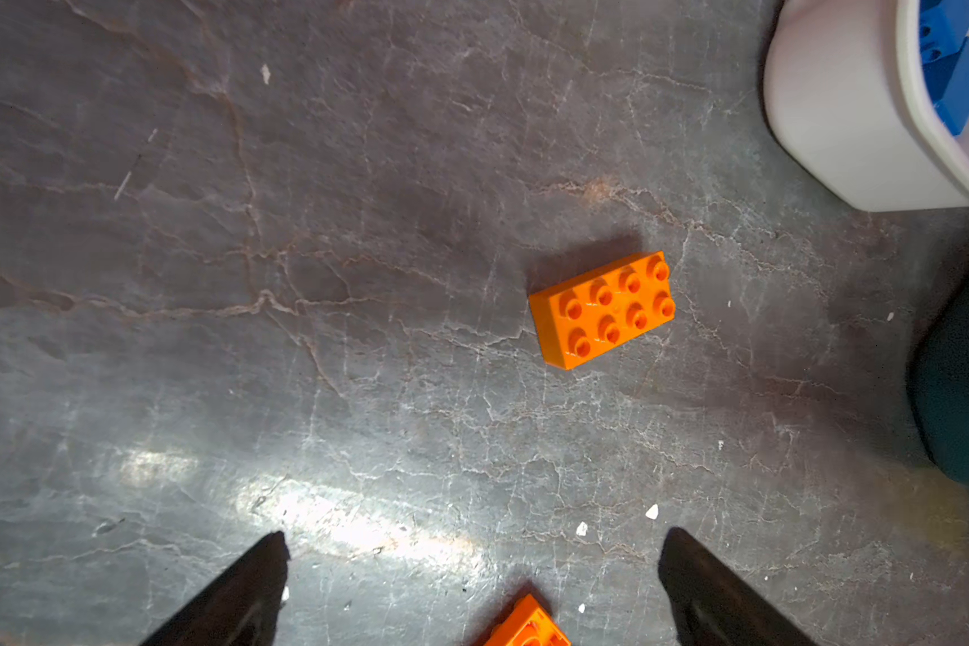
Looking at the orange plastic lego brick located at (611, 303), how wide is it (meters)?
The orange plastic lego brick located at (611, 303): about 0.033 m.
How far away does the orange plastic lego brick located at (611, 303) sit from the point where this was shot (meters)?
I'd estimate 0.164 m.
What is the real-world size of the orange plastic lego brick located at (611, 303) at its longest (meters)?
It measures roughly 0.067 m.
